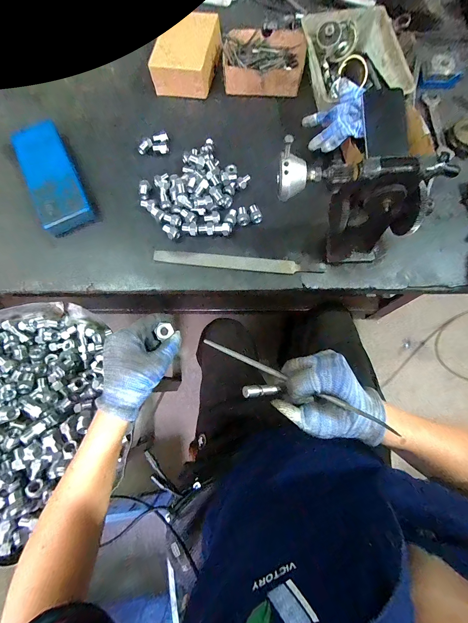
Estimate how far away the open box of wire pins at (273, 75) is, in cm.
58.2
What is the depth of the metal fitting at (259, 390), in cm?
26.0
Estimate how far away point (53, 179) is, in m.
0.498
